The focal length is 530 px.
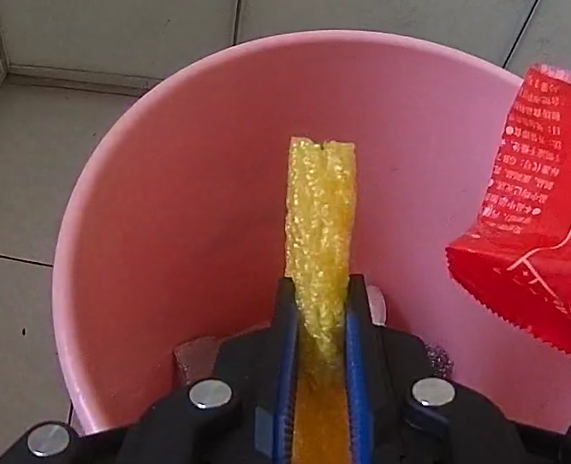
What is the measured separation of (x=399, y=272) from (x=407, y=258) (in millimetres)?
14

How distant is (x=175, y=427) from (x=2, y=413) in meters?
0.588

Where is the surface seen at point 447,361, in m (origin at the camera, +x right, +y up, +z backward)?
(0.105, -0.088, -0.332)

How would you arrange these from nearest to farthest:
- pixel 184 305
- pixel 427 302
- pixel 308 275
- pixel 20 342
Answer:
pixel 308 275 < pixel 184 305 < pixel 427 302 < pixel 20 342

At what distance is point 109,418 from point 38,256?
1.924 ft

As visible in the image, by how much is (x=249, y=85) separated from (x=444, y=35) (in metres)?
0.564

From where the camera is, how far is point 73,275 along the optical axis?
0.139 m

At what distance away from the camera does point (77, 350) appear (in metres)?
0.127

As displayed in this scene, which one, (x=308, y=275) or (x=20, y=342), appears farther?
(x=20, y=342)

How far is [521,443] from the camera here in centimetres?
7.5

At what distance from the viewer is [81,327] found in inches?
5.26

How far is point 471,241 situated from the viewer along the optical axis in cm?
12.6

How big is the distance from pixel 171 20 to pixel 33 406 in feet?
1.747

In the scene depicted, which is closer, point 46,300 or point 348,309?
point 348,309

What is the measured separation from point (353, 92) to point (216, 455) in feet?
0.638

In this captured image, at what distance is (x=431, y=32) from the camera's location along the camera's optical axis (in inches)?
26.60

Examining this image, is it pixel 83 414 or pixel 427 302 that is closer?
pixel 83 414

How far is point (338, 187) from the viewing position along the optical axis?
10.7 cm

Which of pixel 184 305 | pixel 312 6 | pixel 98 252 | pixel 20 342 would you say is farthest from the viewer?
pixel 312 6

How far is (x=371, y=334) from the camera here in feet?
0.327

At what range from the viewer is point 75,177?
0.708 meters

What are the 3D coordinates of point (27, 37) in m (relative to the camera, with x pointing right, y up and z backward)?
(-0.401, 0.283, -0.700)

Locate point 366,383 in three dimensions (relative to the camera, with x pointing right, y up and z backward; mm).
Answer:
(13, -26, -87)
